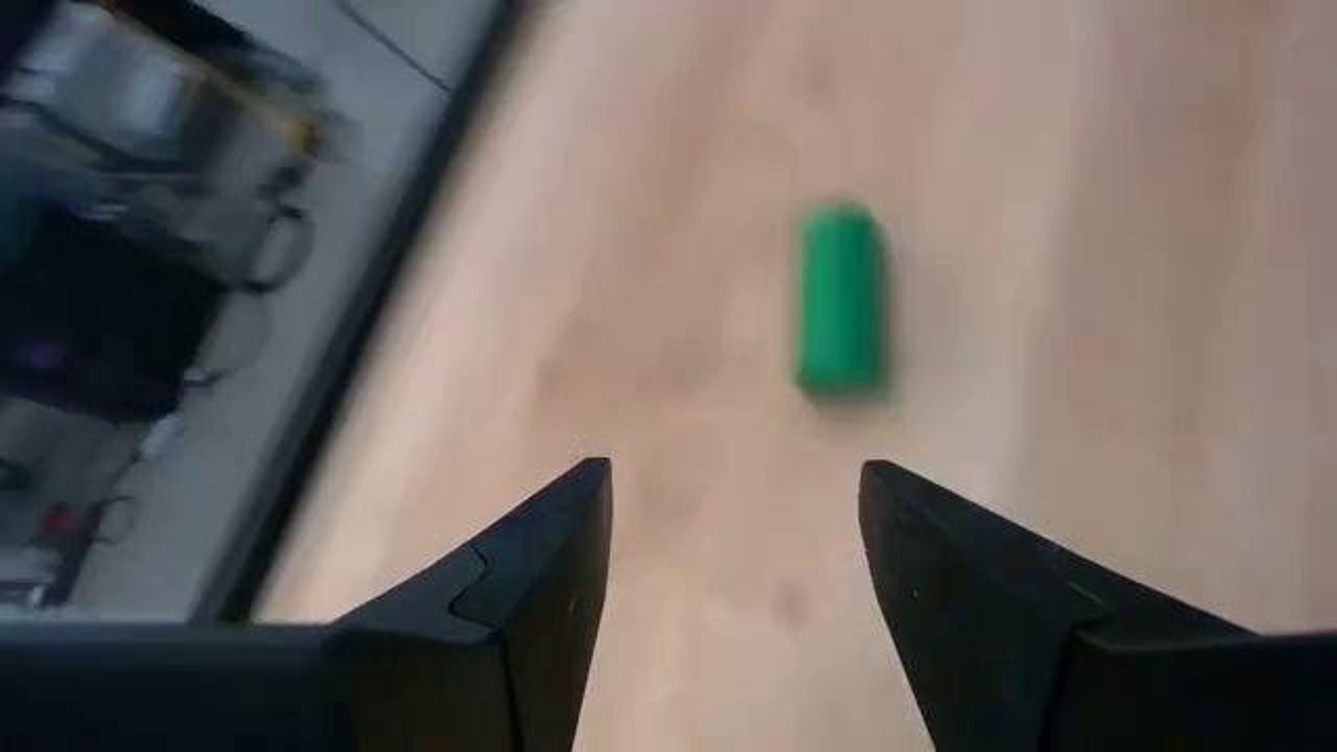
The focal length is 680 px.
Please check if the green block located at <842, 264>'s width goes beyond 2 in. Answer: no
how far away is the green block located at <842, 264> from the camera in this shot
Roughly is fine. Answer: about 23 cm
